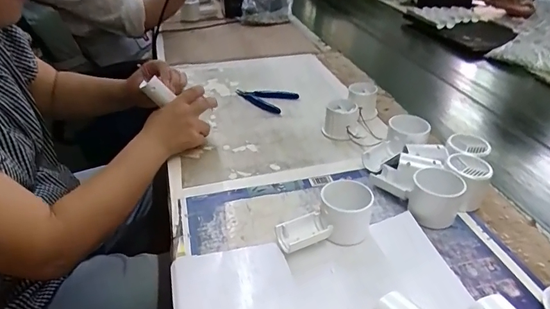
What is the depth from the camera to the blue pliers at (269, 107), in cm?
77.8
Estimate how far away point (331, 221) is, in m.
0.428
